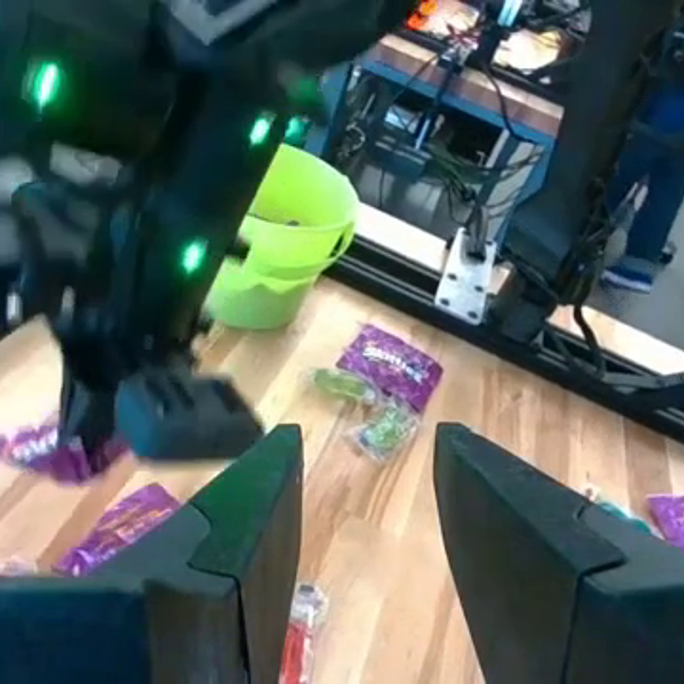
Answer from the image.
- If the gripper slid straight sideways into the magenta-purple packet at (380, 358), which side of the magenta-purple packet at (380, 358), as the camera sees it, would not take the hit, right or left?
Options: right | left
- right
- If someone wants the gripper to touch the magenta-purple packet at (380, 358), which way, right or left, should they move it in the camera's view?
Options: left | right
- right
